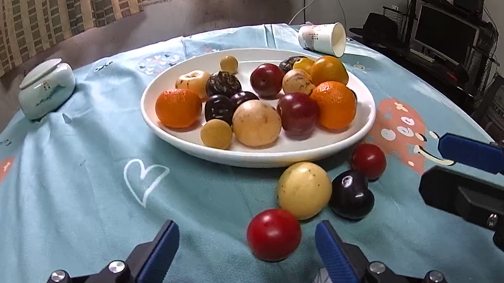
> With y measured downward from the top of the image, whose center has the lower y number, the paper cup or the red fruit at [273, 232]? Answer in JSON.
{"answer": "the paper cup"}
> If pixel rows were numbered from the bottom of the photo upward, which of the paper cup or the red fruit at [273, 232] would sit on a lower-numbered row? Answer in JSON.
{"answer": "the red fruit"}
> With a depth crop keeping only points closer than some threshold, which of the red fruit at [273, 232] or the paper cup could be kept while the other is removed? Answer in JSON.
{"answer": "the red fruit"}
> With a depth crop keeping only points farther than some threshold, which of the paper cup or the red fruit at [273, 232] could be kept while the other is removed? Answer in JSON.
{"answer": "the paper cup"}
